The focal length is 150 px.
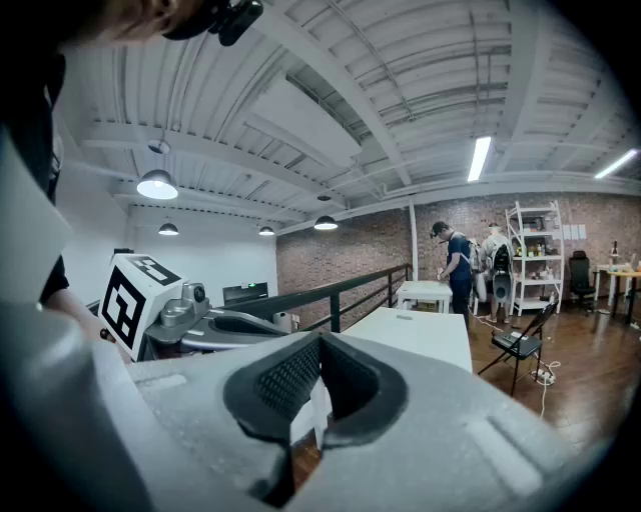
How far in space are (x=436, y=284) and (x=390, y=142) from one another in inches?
81.94

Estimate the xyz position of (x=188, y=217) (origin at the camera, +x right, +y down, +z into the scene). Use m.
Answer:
(-4.474, -1.393, 4.008)

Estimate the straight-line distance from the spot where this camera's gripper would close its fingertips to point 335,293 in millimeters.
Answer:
998

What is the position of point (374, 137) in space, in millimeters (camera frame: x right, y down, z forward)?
(793, -1894, 1925)

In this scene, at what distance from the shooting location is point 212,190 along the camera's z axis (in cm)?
316.9

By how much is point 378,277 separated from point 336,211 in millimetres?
3572

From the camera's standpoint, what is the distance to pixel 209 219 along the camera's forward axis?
4569mm

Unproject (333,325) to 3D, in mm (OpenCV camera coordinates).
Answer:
(75, 500, 1089)

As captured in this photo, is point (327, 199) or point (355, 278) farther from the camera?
point (327, 199)

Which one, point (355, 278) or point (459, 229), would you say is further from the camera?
point (459, 229)

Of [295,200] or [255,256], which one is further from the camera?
[255,256]

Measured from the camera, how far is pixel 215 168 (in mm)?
2358

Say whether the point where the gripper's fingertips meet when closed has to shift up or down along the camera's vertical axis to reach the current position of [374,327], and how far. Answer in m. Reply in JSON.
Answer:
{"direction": "down", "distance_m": 0.346}

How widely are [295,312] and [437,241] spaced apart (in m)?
5.526

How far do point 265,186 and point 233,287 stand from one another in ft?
13.443

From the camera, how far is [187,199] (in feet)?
9.342

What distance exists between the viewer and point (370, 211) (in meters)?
3.979

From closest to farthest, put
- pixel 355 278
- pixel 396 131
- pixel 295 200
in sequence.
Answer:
pixel 355 278 → pixel 396 131 → pixel 295 200

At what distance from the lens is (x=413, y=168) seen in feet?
8.769

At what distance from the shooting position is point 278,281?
687.8 centimetres

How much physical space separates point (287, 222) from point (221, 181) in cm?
369.8

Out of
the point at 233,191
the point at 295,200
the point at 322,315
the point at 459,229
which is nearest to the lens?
the point at 459,229

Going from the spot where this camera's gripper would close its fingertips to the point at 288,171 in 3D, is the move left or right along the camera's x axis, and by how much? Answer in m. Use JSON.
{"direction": "left", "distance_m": 0.677}

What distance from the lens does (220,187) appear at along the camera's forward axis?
10.222 ft

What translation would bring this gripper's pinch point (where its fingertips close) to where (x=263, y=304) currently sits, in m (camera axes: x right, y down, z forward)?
(-0.266, 0.158, 0.556)

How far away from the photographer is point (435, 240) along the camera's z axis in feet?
9.768

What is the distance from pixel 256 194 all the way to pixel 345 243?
2.915 metres
